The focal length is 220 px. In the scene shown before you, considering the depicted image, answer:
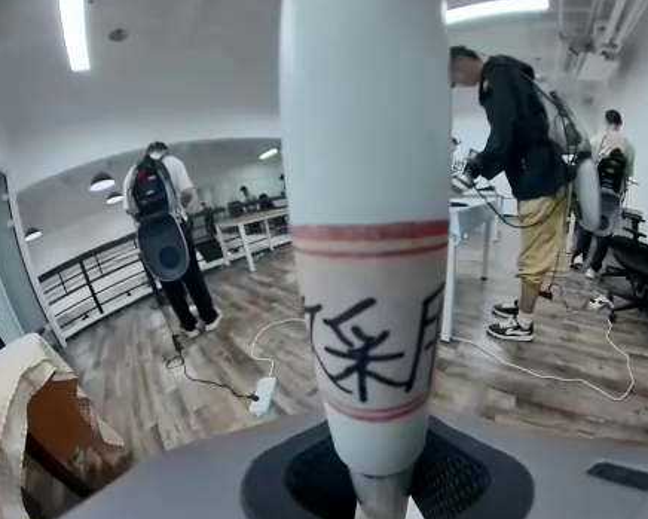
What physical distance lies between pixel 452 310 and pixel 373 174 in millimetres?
1266

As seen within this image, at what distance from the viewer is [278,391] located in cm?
108.3

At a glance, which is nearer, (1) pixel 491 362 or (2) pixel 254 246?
(1) pixel 491 362

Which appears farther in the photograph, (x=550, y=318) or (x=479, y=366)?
(x=550, y=318)

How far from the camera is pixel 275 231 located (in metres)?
5.427

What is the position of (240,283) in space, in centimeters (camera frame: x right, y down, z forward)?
(-109.9, 29.0, 294.1)

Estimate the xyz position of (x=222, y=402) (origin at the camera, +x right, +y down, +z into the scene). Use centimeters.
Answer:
(-59.6, 75.0, 107.8)

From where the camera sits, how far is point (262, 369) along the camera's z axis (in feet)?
4.211

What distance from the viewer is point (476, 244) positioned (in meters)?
2.830

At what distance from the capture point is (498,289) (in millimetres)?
1549

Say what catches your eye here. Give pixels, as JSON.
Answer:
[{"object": "white handle", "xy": [361, 211]}]

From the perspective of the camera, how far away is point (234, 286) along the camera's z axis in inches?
112.45

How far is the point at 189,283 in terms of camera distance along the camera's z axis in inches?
68.27

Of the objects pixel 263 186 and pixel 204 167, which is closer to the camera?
pixel 204 167

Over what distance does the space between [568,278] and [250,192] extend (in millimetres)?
5801

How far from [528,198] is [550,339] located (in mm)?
875

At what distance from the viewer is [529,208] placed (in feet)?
2.565

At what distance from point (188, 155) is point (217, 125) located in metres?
1.153
